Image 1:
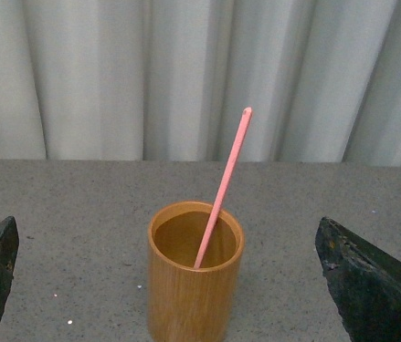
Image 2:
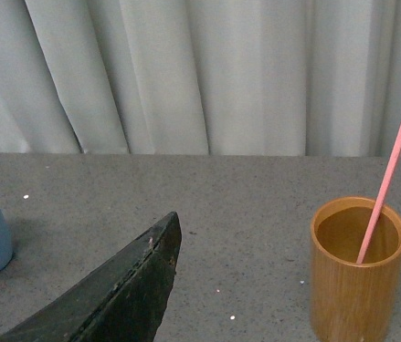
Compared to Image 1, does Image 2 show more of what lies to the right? no
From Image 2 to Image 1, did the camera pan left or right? right
